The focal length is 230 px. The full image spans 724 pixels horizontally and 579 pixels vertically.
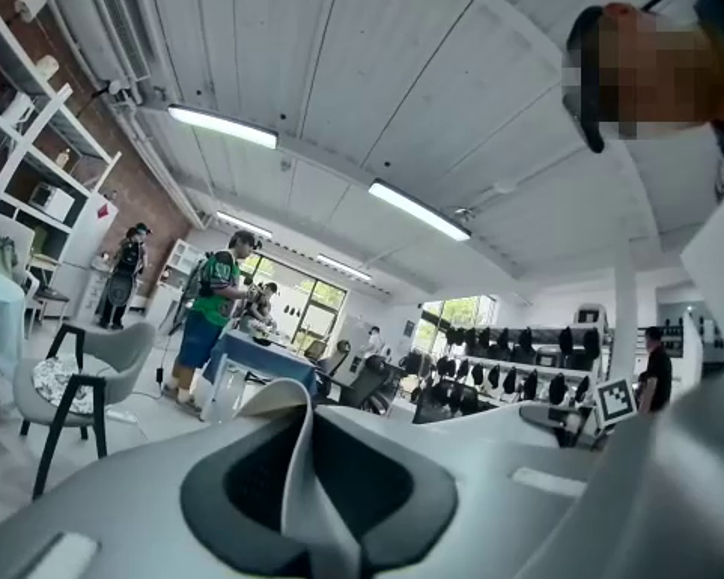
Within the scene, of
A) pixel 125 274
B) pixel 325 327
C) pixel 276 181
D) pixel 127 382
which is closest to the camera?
pixel 127 382

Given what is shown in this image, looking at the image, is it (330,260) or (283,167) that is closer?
(283,167)

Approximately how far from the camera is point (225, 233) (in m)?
5.026

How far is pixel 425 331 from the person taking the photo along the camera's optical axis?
7.088 metres

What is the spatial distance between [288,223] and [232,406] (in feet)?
10.768

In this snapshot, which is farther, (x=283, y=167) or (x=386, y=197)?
(x=283, y=167)

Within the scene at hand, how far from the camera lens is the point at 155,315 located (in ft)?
13.194

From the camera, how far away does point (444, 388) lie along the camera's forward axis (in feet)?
5.630

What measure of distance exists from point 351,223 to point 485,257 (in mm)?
2086

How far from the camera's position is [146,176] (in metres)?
2.671

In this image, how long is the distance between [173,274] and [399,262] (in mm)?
5306

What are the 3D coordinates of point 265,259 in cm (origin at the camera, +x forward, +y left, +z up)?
(582.5, 261.6, 85.6)

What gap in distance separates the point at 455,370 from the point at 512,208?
6.929 ft

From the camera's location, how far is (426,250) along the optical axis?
3830mm

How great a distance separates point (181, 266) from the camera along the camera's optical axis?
4.443m

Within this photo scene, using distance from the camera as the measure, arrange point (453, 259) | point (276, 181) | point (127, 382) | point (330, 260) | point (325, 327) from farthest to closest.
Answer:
point (325, 327)
point (330, 260)
point (453, 259)
point (276, 181)
point (127, 382)

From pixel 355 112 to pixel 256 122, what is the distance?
3.831 feet

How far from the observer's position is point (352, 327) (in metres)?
6.085

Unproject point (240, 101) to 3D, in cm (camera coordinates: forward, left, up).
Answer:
(176.4, 116.4, 201.3)

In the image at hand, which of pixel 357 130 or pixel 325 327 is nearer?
pixel 357 130

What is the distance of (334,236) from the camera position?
4342mm

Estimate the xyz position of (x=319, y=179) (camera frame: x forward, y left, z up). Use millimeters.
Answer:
(2853, 522, 1483)

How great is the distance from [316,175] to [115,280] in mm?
3109
